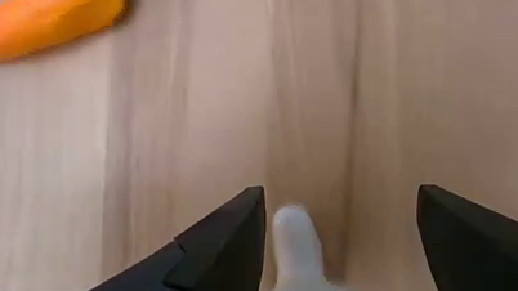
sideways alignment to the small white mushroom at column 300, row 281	left 1cm
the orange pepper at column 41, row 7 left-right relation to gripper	left
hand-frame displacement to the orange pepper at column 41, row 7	left 8cm / up 5cm / forward 1cm
